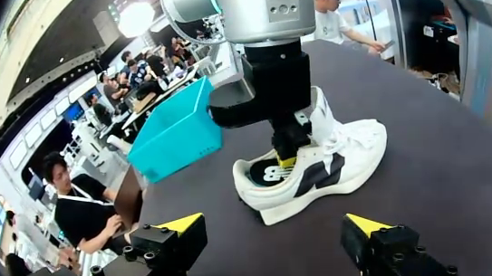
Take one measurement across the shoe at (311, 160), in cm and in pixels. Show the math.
Physical size ≈ 22.1 cm
Edges: (259, 212), (351, 122)
Size in pixels = sqrt((351 - 259)^2 + (212 - 122)^2) = 129 px
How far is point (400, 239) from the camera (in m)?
0.060
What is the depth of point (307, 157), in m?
0.266
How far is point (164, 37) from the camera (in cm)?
400.2
